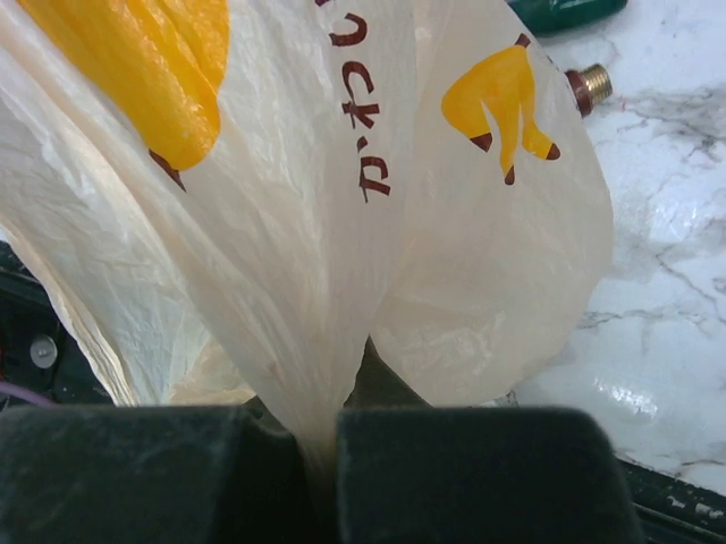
1. Which would the camera see as farther away: the spot at pixel <616, 366> or the spot at pixel <100, 512>?
(A) the spot at pixel <616, 366> (B) the spot at pixel <100, 512>
A
2. Estimate depth: the spot at pixel <583, 367>.
(A) 977 millimeters (B) 265 millimeters (C) 138 millimeters (D) 509 millimeters
B
3. depth from camera for the spot at pixel <690, 475>
(A) 610 millimeters (B) 252 millimeters (C) 949 millimeters (D) 392 millimeters
B
4. What is the depth value of the spot at pixel <558, 508>?
(A) 93 millimeters (B) 165 millimeters (C) 30 millimeters (D) 52 millimeters
C
